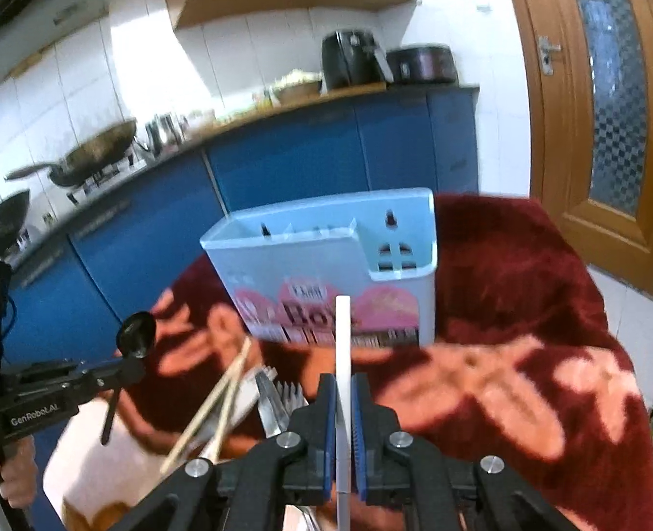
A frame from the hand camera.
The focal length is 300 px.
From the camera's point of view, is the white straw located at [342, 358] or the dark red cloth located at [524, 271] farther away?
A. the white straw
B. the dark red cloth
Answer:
B. the dark red cloth
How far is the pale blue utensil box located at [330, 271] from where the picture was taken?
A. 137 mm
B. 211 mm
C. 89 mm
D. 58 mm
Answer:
B. 211 mm
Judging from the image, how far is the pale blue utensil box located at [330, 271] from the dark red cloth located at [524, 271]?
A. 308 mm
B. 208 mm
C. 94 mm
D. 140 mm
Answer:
B. 208 mm
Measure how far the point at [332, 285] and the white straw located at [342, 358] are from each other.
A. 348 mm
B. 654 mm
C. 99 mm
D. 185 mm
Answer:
C. 99 mm
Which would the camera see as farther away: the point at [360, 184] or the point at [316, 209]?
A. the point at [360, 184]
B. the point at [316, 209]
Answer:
A. the point at [360, 184]
